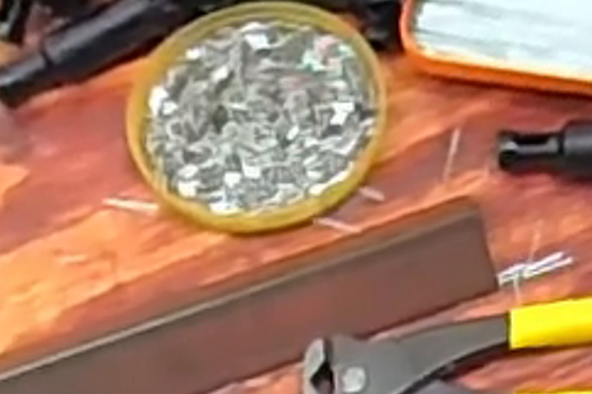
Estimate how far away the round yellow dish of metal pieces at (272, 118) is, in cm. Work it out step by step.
Edges: (125, 117), (387, 117)
Physical size ≈ 8.7 cm
Size in pixels = 387 − 125 = 262 px
Focal length ≈ 1400 px
Depth = focal length × physical size ÷ size in pixels = 1400 × 8.7 ÷ 262 = 46.5 cm
